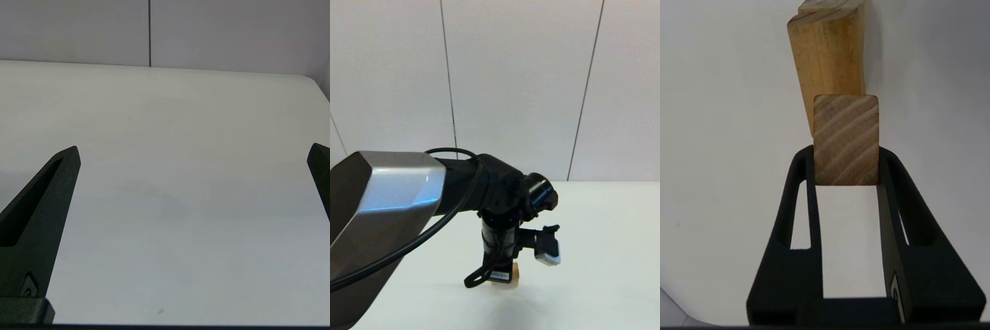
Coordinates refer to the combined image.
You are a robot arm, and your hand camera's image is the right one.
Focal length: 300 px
<question>Does the rectangular block located at [845, 137] measure less than 4 centimetres from side to side? Reply YES or NO.</question>
<answer>YES.</answer>
<question>In three-dimensional space, how far apart are the arched block located at [827, 55] and the rectangular block located at [845, 137]? Roughly is fine. Use a full sentence.</question>
<answer>The direct distance between the arched block located at [827, 55] and the rectangular block located at [845, 137] works out to 4 centimetres.</answer>
